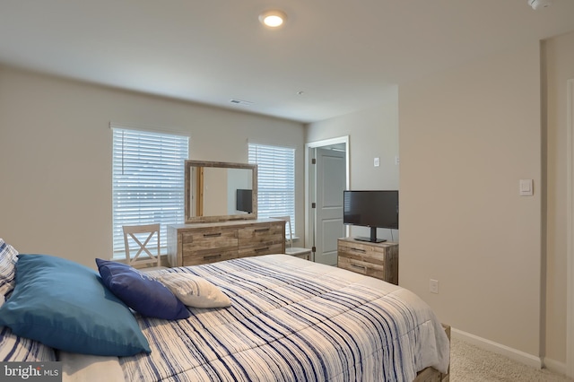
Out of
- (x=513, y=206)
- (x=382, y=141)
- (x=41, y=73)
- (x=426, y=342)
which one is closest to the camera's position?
(x=426, y=342)

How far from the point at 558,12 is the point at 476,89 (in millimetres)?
758

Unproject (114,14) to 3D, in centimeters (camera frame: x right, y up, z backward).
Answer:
(-117, 119, -198)

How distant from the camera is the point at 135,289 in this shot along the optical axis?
135 cm

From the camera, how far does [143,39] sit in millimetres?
2305

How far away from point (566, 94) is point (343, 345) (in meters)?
2.55

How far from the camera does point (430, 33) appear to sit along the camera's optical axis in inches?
87.4

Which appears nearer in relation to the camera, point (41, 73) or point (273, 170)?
point (41, 73)

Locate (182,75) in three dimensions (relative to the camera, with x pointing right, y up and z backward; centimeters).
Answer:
(-108, 119, -303)

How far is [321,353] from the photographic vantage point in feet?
3.80

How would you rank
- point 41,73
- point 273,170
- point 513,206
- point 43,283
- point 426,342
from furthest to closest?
point 273,170, point 41,73, point 513,206, point 426,342, point 43,283

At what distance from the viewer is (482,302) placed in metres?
2.62

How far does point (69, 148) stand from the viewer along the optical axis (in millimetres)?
3199

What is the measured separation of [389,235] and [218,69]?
2.94 meters

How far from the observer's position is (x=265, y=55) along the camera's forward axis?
2.58 m

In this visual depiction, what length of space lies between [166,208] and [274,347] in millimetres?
3154

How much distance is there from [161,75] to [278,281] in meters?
2.42

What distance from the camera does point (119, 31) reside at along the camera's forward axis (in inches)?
86.2

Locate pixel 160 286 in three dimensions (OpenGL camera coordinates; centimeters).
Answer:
(-64, -48, -148)

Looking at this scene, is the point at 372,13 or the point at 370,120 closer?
the point at 372,13

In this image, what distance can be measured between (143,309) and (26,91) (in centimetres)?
299

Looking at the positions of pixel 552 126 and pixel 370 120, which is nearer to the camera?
pixel 552 126

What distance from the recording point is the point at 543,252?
2316mm
